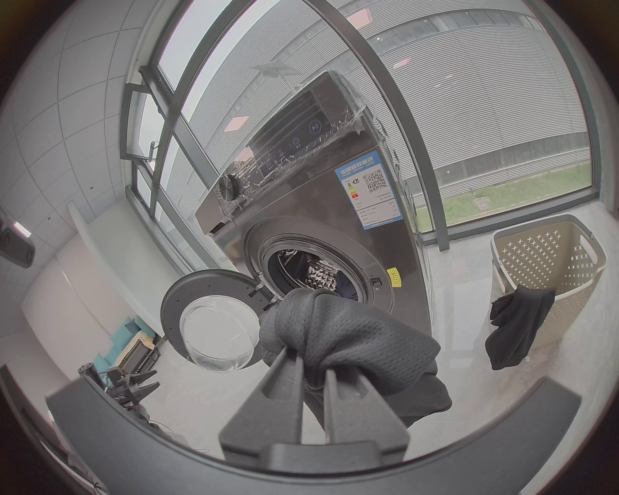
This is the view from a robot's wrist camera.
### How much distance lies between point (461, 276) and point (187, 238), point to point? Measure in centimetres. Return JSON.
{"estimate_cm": 321.1}

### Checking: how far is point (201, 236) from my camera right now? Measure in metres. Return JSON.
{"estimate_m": 2.316}

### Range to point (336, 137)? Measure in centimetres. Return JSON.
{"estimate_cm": 19.3}

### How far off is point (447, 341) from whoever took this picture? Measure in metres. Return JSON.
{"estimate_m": 0.473}

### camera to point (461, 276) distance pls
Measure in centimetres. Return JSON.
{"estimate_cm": 64.0}

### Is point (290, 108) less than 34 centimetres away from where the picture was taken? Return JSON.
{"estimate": true}

